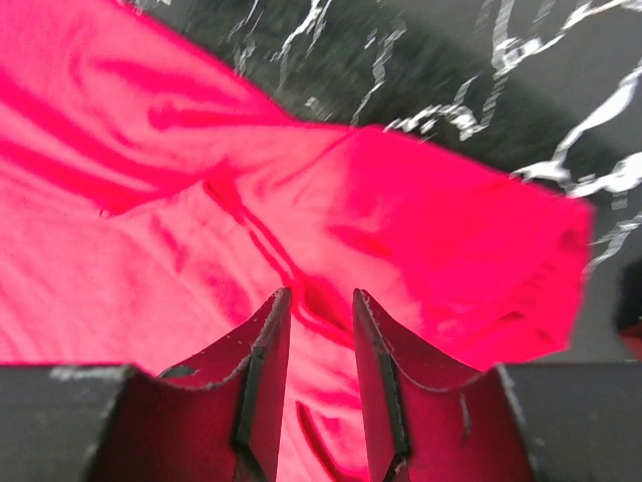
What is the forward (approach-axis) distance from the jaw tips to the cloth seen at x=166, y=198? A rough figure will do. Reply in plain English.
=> Around 68 millimeters forward.
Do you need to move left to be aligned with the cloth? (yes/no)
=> yes
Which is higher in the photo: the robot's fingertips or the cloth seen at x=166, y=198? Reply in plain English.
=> In the photo, the cloth seen at x=166, y=198 appears higher than the robot's fingertips.
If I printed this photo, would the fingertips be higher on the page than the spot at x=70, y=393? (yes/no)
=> Yes.
